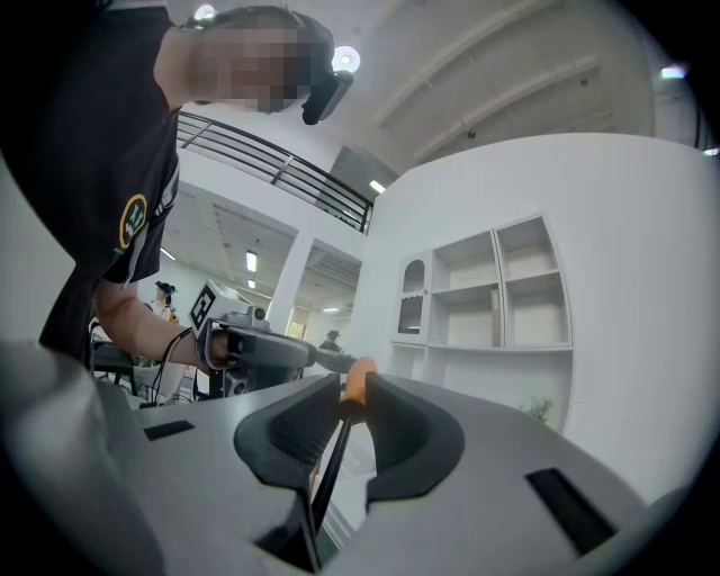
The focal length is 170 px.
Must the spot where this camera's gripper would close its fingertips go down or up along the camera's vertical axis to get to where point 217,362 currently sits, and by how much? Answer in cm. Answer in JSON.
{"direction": "down", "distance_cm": 4.4}

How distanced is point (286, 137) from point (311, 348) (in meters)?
3.745

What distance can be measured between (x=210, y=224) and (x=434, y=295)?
326.2 cm

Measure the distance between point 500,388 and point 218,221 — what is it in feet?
12.506

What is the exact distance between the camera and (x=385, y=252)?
81.47 inches

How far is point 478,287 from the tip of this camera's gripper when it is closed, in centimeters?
97.6

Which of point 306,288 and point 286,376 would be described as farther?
point 306,288

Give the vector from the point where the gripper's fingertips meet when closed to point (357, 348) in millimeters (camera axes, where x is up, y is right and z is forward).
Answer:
(-622, -2, 1753)

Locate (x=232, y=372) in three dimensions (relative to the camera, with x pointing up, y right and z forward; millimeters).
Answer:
(-113, -168, 183)

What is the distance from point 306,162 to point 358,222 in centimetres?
128.2

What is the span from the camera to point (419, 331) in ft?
3.304

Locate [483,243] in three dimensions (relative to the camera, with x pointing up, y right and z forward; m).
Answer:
(0.294, 0.818, 0.947)

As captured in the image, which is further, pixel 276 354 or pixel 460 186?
pixel 460 186

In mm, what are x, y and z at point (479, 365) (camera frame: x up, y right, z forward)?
(-463, 735, 848)

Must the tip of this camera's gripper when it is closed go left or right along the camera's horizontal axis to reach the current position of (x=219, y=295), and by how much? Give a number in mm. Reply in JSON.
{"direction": "left", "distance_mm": 173}

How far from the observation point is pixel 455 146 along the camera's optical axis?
10.737 ft

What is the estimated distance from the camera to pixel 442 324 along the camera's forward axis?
105.3 centimetres

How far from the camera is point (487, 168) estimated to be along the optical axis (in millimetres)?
1185

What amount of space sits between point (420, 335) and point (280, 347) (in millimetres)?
968

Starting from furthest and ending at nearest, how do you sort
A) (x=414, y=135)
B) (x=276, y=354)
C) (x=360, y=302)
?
1. (x=414, y=135)
2. (x=360, y=302)
3. (x=276, y=354)

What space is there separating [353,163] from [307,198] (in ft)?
6.769

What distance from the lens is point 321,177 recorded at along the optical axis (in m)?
2.508

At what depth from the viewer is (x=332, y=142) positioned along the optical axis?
2.944 metres

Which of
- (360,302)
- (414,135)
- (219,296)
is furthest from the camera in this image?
(414,135)

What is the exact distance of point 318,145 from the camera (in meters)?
2.725

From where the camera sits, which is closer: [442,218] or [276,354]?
[276,354]

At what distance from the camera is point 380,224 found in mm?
2418
